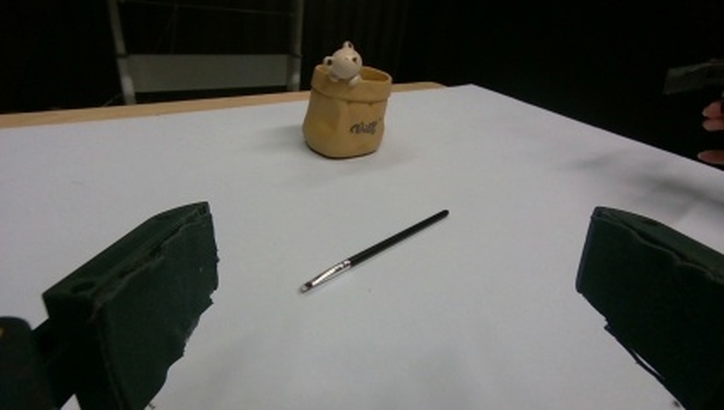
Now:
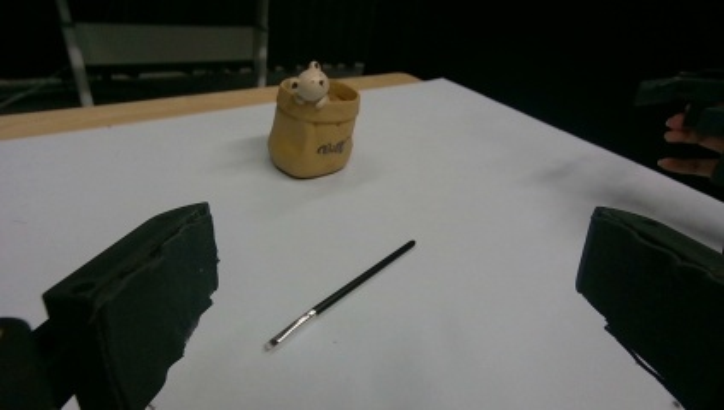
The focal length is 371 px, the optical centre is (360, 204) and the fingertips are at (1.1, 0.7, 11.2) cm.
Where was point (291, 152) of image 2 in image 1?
[324, 131]
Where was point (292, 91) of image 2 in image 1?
[327, 70]
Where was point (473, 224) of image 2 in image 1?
[506, 202]
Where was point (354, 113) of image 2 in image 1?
[385, 94]
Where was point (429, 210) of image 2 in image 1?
[460, 188]
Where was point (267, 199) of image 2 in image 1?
[301, 174]
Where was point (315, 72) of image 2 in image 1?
[348, 51]
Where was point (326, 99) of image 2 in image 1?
[359, 78]
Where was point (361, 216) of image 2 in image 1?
[393, 190]
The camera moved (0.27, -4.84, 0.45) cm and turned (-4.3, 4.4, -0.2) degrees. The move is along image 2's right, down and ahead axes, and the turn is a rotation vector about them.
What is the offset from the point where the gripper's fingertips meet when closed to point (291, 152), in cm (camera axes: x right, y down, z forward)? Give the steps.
Match in image 1: (324, 131)
Lens distortion: small
Without the rotation = (324, 131) rotated by (4.3, -4.4, 0.2) degrees = (294, 100)
Parallax in y = 100 − 152 = -52 px
Pixels from centre = 100 − 204 = -104 px
Depth = (focal length × move down − pixels from centre × move ahead) ÷ parallax = (371 × (-4.84) − (-104) × 0.45) ÷ (-52) = (-1795.64 − (-46.8)) ÷ (-52) = -1748.84 ÷ (-52) = 33.6 cm
Right of the camera = (x − centre x) × depth ÷ focal length = (291 − 360) × 33.6 ÷ 371 = -6.2 cm
Down from the camera = (y − centre y) × depth ÷ focal length = (152 − 204) × 33.6 ÷ 371 = -4.7 cm
Offset = (right, down, depth) − fingertips = (-6.2, -4.7, 33.6) − (1.1, 0.7, 11.2) = (-7.3, -5.4, 22.4) cm
Would the fingertips close on that exact spot? no
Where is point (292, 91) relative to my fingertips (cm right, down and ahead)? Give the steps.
Match in image 1: (327, 70)
Lens distortion: small
Without the rotation = (327, 70) rotated by (4.3, -4.4, 0.2) degrees = (297, 36)
Parallax in y = 36 − 91 = -55 px
Pixels from centre = 36 − 204 = -168 px
Depth = (focal length × move down − pixels from centre × move ahead) ÷ parallax = (371 × (-4.84) − (-168) × 0.45) ÷ (-55) = (-1795.64 − (-75.6)) ÷ (-55) = -1720.04 ÷ (-55) = 31.3 cm
Right of the camera = (x − centre x) × depth ÷ focal length = (292 − 360) × 31.3 ÷ 371 = -5.7 cm
Down from the camera = (y − centre y) × depth ÷ focal length = (91 − 204) × 31.3 ÷ 371 = -9.5 cm
Offset = (right, down, depth) − fingertips = (-5.7, -9.5, 31.3) − (1.1, 0.7, 11.2) = (-6.8, -10.2, 20.1) cm
Would the fingertips close on that exact spot? no
